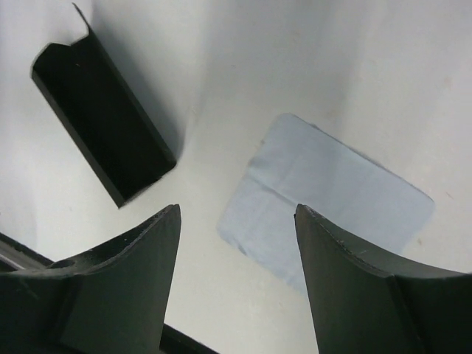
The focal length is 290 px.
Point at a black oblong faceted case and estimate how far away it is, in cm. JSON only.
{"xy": [99, 110], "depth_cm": 28.4}
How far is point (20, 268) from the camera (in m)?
0.42
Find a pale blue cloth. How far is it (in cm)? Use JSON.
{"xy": [300, 165], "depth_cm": 23.7}
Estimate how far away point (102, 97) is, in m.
0.28
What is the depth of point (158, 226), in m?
0.11
